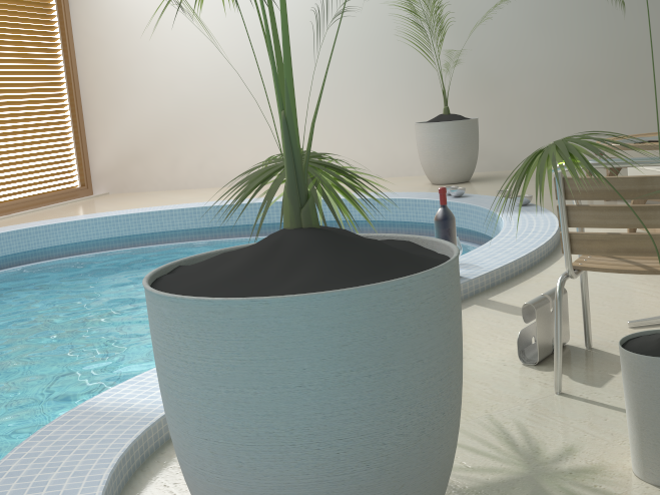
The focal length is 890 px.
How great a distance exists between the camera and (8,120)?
34.1ft

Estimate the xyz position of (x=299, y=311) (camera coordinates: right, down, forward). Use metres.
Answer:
(-0.05, 0.11, 1.56)

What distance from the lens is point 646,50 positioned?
9.22 meters

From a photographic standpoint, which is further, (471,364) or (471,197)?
(471,197)

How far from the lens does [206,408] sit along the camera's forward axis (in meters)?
1.66

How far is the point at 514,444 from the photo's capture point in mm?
2435

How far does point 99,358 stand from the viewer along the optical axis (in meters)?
4.70

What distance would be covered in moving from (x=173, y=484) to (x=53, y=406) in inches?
70.0

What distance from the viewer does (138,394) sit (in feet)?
9.63

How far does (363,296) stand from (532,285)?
2.86 metres

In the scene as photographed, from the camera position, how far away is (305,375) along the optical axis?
1584 millimetres

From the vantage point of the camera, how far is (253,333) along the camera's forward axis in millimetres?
1580

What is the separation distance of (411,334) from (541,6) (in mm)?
8569

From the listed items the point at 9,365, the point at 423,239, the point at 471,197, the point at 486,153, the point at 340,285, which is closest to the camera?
the point at 340,285

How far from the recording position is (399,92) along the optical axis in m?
10.1

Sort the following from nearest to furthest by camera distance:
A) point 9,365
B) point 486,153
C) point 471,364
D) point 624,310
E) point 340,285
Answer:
1. point 340,285
2. point 471,364
3. point 624,310
4. point 9,365
5. point 486,153

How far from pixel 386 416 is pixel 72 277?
5955 mm

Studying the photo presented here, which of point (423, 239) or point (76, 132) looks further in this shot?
point (76, 132)

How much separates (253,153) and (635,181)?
845 centimetres

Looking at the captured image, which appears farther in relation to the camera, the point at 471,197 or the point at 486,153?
the point at 486,153

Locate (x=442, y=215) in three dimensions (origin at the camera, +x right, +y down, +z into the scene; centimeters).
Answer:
(53, -15, 416)

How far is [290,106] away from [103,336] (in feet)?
12.0

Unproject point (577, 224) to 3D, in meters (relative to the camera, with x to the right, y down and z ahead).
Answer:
(0.78, -0.07, 2.76)
